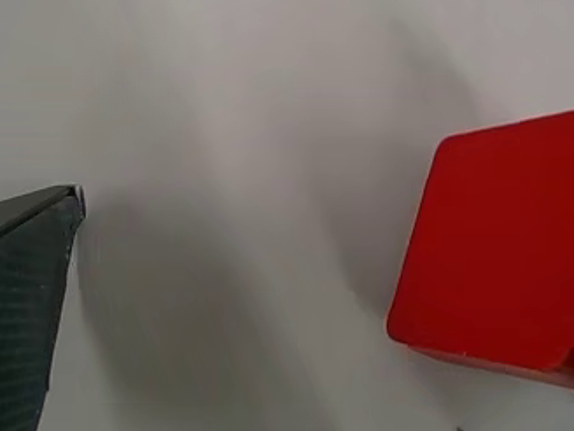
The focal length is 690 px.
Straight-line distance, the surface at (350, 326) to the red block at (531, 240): 3.2cm.
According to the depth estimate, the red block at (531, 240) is 8.3cm from the camera.
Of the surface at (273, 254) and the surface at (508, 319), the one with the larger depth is the surface at (273, 254).
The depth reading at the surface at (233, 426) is 10.0cm.
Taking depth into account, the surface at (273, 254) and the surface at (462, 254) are 2.8cm apart.
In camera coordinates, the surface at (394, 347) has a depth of 10.4cm.
